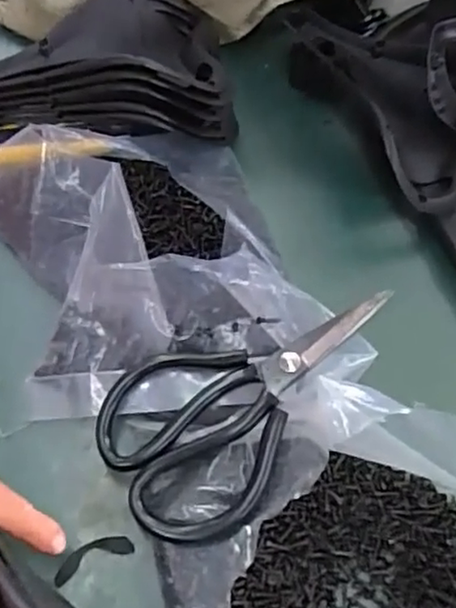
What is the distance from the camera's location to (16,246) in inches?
17.87

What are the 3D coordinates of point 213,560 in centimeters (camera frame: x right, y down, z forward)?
(-0.8, 13.3, 35.2)

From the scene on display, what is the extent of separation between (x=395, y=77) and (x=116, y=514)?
39.5 centimetres

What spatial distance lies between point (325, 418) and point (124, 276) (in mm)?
154

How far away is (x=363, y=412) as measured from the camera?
13.61 inches

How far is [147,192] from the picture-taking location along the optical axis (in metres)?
0.457

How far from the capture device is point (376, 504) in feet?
1.260

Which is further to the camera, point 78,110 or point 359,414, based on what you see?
point 78,110

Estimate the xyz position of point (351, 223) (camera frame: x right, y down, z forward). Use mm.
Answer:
(96, -65, 501)

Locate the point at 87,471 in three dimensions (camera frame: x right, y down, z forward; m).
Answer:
(-0.083, 0.097, 0.384)

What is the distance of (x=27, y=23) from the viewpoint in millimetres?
539

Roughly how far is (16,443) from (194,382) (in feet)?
0.375

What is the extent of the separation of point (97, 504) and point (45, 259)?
166 mm

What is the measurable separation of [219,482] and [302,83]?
0.351 meters

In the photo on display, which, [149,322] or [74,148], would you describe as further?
[74,148]

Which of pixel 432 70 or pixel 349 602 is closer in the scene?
pixel 349 602

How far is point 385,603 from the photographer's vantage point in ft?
1.203

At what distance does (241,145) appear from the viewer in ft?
1.695

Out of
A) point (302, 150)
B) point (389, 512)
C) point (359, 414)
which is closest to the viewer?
point (359, 414)

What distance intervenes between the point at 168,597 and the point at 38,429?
122 mm

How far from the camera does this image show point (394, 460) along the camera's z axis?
380 mm

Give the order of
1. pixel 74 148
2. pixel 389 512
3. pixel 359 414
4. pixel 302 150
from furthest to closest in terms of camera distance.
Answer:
pixel 302 150, pixel 74 148, pixel 389 512, pixel 359 414

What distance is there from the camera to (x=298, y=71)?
54.3cm
